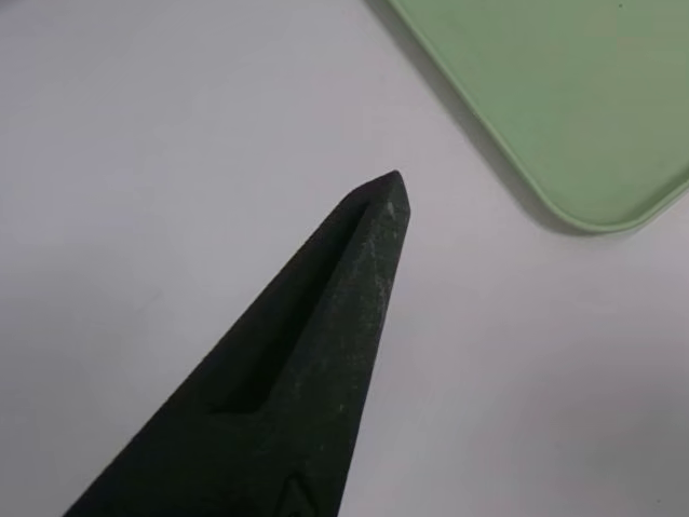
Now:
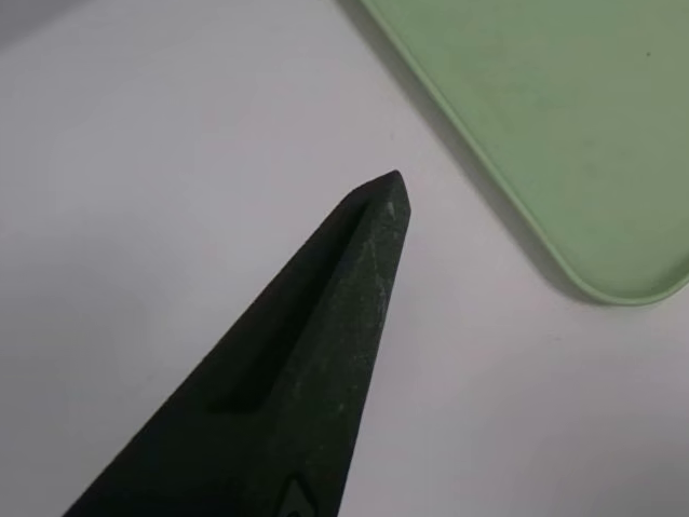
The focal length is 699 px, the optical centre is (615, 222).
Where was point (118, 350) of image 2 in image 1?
[126, 268]
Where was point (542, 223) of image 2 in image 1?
[524, 157]
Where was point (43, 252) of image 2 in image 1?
[57, 176]
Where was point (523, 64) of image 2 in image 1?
[505, 10]
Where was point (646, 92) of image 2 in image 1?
[621, 37]
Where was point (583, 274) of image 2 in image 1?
[563, 204]
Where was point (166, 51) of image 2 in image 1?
out of view
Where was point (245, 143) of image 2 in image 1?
[246, 79]
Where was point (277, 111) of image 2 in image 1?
[275, 51]
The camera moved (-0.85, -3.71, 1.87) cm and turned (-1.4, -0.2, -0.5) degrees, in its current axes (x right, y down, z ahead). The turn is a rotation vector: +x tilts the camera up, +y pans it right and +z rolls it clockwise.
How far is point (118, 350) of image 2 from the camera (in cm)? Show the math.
Same point in image 1: (126, 268)
Lens distortion: too large to triangulate
Depth by eye ≈ 25.2 cm
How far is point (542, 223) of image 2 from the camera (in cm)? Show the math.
Same point in image 1: (524, 157)
Lens distortion: small
With the camera's turn undone = (524, 157) rotated by (1.4, 0.2, 0.5) degrees = (527, 139)
Disparity in y = 139 − 223 = -84 px
Pixels from centre = 139 − 222 = -83 px
Depth = (focal length × move down − pixels from centre × move ahead) / disparity = (699 × (-3.71) − (-83) × 1.87) / (-84) = (-2593.29 − (-155.21)) / (-84) = -2438.08 / (-84) = 29.0 cm
